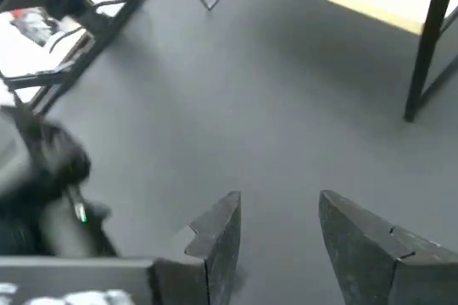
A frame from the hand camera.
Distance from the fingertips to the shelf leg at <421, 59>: 0.162 meters.
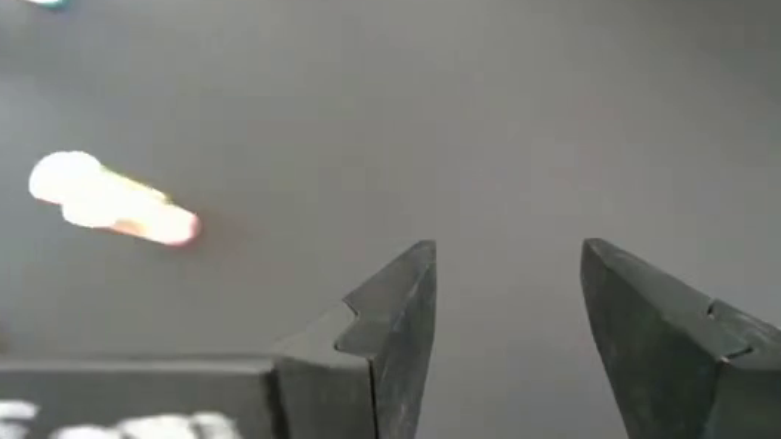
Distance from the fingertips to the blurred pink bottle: 0.234 meters.
